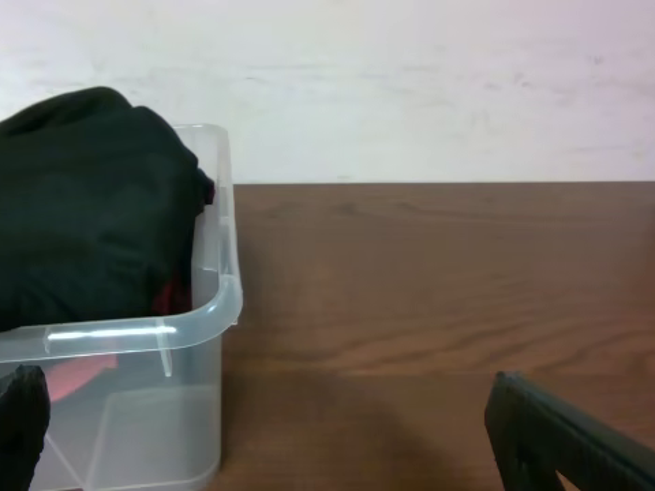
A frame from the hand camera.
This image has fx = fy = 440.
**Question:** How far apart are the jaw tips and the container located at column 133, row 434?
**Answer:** 0.156 meters

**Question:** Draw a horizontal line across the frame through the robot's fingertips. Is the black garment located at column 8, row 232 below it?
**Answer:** no

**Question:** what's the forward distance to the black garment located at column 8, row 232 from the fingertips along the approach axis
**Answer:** 0.129 meters

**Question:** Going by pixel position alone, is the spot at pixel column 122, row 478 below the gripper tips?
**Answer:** yes

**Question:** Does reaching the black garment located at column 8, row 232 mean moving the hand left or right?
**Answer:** left

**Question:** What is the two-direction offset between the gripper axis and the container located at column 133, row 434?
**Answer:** 0.068 meters to the left / 0.108 meters down

